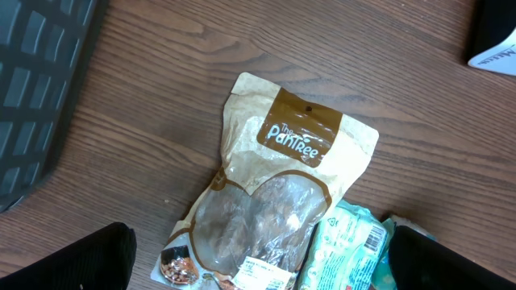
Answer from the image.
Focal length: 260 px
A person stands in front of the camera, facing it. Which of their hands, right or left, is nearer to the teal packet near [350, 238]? left
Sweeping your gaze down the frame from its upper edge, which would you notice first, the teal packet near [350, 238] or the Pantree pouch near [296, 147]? the Pantree pouch
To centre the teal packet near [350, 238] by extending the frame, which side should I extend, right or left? right
